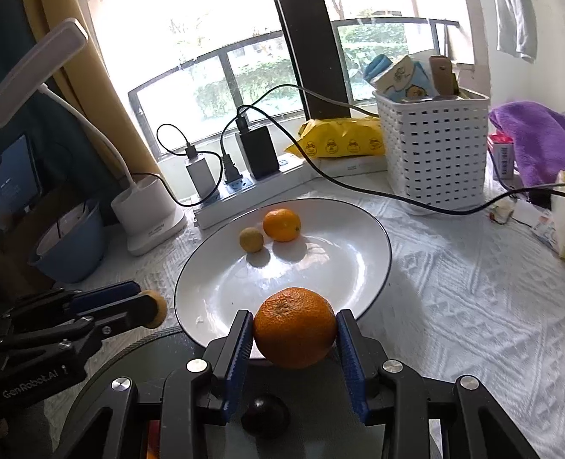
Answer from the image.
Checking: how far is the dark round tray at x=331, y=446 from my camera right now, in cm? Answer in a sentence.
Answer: The camera is 10.6 centimetres from the dark round tray at x=331, y=446.
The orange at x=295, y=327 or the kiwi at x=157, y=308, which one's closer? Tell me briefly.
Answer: Going with the orange.
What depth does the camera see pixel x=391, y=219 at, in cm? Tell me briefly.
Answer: 24.5 centimetres.
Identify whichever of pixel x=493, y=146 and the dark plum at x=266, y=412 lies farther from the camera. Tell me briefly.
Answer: Probably pixel x=493, y=146.
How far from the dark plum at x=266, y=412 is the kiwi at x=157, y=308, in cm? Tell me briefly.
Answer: About 8.9 centimetres, straight-line.
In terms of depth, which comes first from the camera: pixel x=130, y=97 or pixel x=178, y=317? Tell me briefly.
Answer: Closer: pixel x=178, y=317
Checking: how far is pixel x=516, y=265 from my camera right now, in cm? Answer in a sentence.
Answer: The camera is 15.2 centimetres from pixel x=516, y=265.
